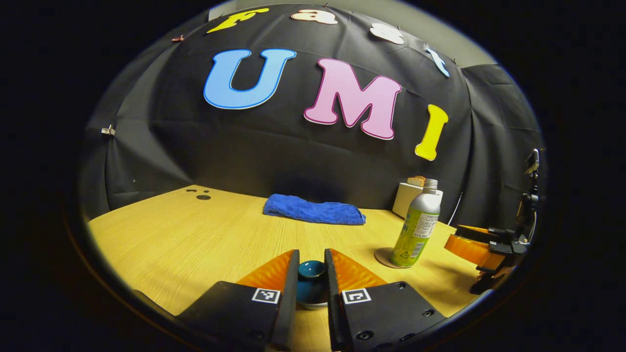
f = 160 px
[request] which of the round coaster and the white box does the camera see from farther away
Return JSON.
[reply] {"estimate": "white box"}
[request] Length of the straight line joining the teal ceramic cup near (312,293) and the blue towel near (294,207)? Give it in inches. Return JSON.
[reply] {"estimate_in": 15.5}
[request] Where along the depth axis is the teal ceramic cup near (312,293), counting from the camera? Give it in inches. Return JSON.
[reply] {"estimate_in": 3.6}
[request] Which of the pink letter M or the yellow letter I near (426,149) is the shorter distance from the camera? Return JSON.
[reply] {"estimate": "pink letter M"}
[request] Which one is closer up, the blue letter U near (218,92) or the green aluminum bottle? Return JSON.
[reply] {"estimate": "green aluminum bottle"}
